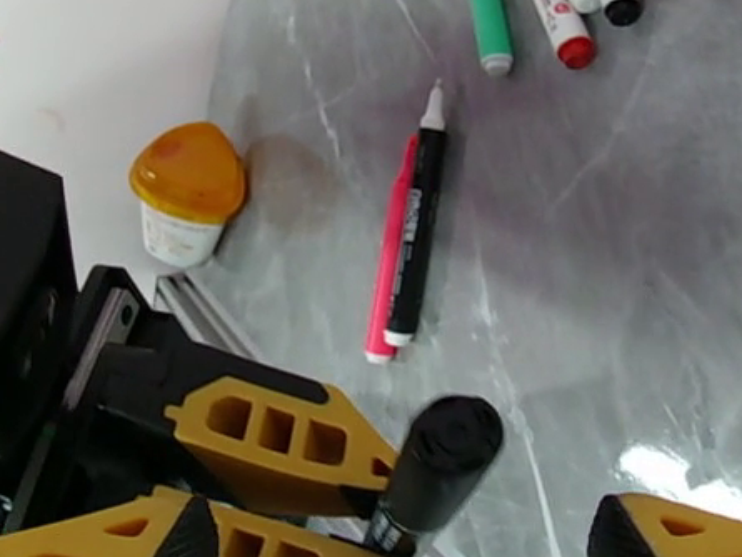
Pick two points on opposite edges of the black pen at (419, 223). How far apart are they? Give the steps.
True span ≈ 13.4 cm
Opposite edges: (399, 345), (442, 88)
Span in the image = sqrt((442 - 399)^2 + (345 - 88)^2) = 261 px
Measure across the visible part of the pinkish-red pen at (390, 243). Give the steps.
True span ≈ 10.1 cm
Opposite edges: (380, 363), (397, 175)
Span in the image = sqrt((397 - 380)^2 + (363 - 175)^2) = 189 px
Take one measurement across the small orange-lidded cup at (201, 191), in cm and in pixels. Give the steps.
True span ≈ 8.8 cm
Opposite edges: (142, 206), (246, 181)
Span in the image = sqrt((246 - 142)^2 + (206 - 181)^2) = 107 px
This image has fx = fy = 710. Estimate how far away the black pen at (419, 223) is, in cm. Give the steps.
Distance from the camera = focal length * true span / span in the image = 710 * 13.4 / 261 = 36.5 cm
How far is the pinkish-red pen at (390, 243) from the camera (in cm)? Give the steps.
Distance from the camera = focal length * true span / span in the image = 710 * 10.1 / 189 = 37.9 cm
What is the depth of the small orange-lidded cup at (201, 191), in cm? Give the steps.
Distance from the camera = focal length * true span / span in the image = 710 * 8.8 / 107 = 58.4 cm
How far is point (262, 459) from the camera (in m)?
0.151
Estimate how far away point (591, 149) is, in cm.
28.6
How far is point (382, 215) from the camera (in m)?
0.407
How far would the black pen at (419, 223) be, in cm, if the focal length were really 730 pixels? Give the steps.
Distance from the camera = focal length * true span / span in the image = 730 * 13.4 / 261 = 37.5 cm
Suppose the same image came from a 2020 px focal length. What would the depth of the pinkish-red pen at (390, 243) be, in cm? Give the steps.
Distance from the camera = focal length * true span / span in the image = 2020 * 10.1 / 189 = 107.9 cm
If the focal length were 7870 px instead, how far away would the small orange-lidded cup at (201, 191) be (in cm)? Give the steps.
Distance from the camera = focal length * true span / span in the image = 7870 * 8.8 / 107 = 647.3 cm
